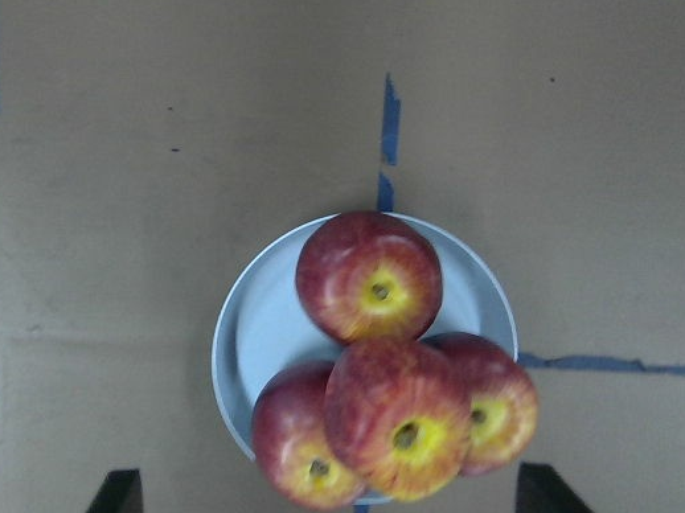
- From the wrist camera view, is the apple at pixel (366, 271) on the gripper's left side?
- No
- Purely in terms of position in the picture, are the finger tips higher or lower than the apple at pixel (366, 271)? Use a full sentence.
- In the picture, the finger tips appear lower than the apple at pixel (366, 271).
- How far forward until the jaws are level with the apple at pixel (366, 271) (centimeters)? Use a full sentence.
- The forward offset of the apple at pixel (366, 271) from the gripper's fingertips along the gripper's axis is 14.8 cm.
